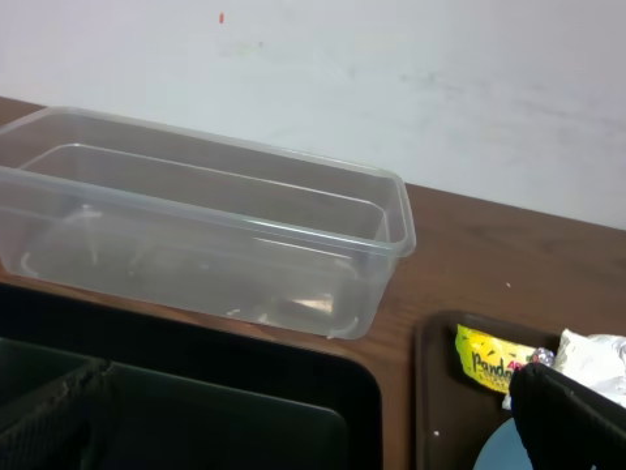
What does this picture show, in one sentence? It shows an empty clear plastic container, a black container and a small dark tray with wrappers on a brown wooden surface against a pale wall.
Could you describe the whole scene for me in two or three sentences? A clear plastic container and a black container sit side by side on a dark brown wooden surface in front of a whitish wall. To the right, a dark tray holds a yellow packet, a crumpled silvery-white wrapper and something blue. Dark gripper parts poke in at the lower left and right edges.
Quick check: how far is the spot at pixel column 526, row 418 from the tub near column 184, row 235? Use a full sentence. The vector from the spot at pixel column 526, row 418 to the tub near column 184, row 235 has a length of 24 cm.
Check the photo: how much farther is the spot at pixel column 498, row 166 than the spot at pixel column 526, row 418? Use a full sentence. Behind the spot at pixel column 526, row 418, at a greater camera distance, sits the spot at pixel column 498, row 166, by 50 cm.
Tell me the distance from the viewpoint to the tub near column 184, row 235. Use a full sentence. In camera coordinates, the tub near column 184, row 235 has a depth of 29 cm.
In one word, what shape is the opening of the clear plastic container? Rectangular
